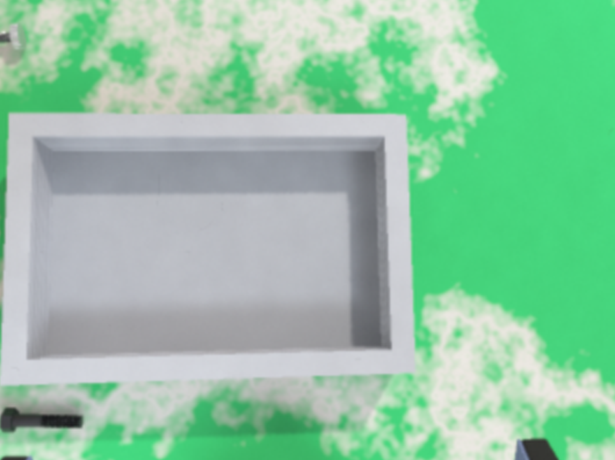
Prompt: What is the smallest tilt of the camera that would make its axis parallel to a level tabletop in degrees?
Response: 82 deg.

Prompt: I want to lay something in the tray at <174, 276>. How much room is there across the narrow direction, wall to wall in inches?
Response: 2.9 inches.

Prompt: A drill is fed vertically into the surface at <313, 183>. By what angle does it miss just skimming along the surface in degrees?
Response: 90 deg.

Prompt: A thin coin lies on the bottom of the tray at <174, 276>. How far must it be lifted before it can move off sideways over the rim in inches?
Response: 0.8 inches.

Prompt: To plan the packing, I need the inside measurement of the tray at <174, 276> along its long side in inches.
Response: 4.8 inches.

